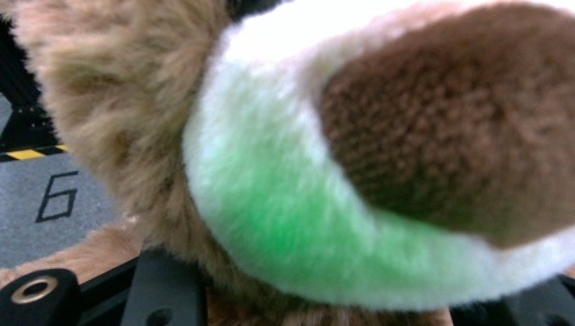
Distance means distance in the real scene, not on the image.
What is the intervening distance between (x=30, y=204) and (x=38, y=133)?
1.078 ft

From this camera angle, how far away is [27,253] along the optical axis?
945 mm

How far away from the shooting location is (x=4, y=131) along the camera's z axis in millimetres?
1215

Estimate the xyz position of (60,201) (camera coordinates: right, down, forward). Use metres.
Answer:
(-0.830, 0.141, 1.067)

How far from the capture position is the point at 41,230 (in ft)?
3.261

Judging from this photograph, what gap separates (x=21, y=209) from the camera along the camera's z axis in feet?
3.411

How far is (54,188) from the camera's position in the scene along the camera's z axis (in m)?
1.103

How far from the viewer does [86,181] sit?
1.130m

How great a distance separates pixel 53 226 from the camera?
100.5cm

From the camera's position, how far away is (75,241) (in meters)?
0.971

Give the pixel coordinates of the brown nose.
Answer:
(448, 128)

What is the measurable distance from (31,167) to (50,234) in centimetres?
35.5

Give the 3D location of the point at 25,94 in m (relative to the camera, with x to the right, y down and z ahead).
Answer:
(-1.054, -0.276, 1.174)
